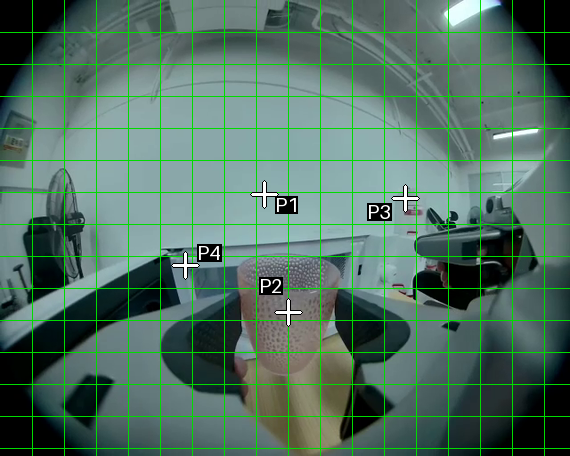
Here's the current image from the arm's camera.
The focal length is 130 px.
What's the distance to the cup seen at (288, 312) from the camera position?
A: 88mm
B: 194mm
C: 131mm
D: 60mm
D
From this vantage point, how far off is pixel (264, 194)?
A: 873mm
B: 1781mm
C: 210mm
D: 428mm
A
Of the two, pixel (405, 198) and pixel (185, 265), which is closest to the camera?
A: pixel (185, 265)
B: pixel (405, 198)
A
